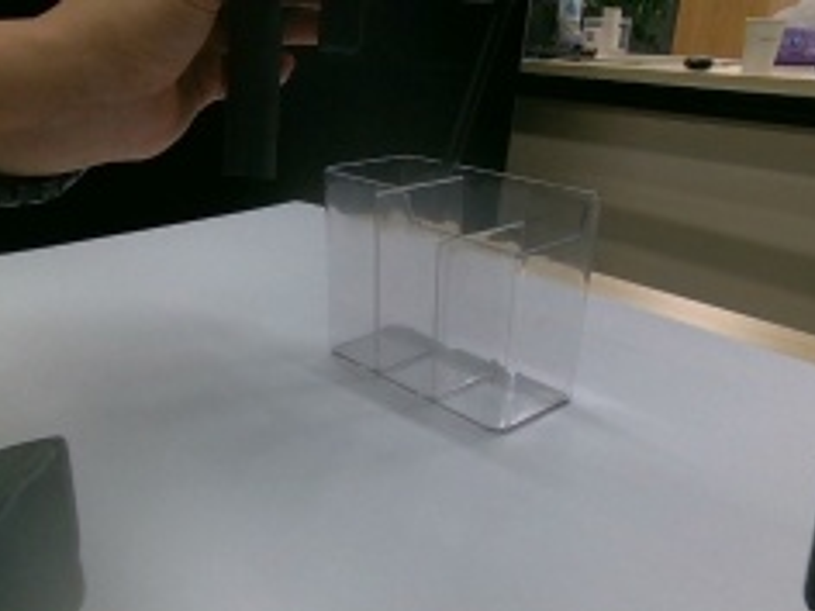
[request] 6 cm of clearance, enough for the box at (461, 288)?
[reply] Nope
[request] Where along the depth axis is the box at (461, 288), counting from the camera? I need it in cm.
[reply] 32.6
